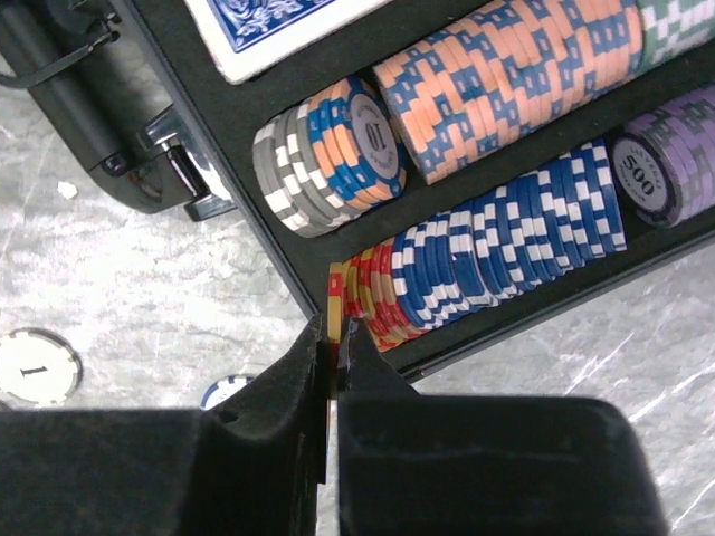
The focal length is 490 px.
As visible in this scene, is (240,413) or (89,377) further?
(89,377)

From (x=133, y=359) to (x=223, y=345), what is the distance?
44 mm

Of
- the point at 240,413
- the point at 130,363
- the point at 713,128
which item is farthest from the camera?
the point at 130,363

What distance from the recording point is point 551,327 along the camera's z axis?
24.0 centimetres

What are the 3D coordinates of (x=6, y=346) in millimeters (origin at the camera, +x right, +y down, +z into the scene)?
(-163, 37, 223)

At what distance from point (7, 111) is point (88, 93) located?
4.7 centimetres

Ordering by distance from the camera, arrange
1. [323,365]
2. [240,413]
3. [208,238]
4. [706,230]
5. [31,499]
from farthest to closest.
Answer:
[208,238] > [706,230] > [323,365] > [240,413] > [31,499]

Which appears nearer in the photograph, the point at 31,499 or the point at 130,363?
the point at 31,499

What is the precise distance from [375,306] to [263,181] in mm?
55

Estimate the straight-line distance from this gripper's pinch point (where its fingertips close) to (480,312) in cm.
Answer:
5.5

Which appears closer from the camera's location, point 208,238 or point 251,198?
point 251,198

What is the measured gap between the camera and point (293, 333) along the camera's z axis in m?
0.23

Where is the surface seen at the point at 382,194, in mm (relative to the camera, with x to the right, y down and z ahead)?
(8, -22, 149)

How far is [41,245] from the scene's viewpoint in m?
0.21

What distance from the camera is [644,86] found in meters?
0.15

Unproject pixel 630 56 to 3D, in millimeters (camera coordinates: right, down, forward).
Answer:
(75, -58, 132)

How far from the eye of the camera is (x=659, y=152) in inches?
5.70

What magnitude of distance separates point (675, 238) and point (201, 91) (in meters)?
0.17

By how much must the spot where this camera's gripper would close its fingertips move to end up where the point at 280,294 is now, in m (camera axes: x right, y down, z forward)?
(-0.030, -0.006, 0.076)

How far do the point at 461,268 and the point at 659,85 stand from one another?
83mm

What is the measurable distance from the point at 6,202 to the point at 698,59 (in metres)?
0.26

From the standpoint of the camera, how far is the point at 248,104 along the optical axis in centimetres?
14.4

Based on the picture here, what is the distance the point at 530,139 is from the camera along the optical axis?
152mm

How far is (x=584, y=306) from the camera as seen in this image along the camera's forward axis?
0.24m

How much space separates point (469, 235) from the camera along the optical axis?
0.509 feet

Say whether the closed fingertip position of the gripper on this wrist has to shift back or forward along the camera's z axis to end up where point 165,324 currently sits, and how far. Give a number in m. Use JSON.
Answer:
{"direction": "forward", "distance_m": 0.077}

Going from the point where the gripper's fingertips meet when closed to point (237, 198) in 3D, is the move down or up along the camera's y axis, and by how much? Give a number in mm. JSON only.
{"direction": "up", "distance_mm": 40}
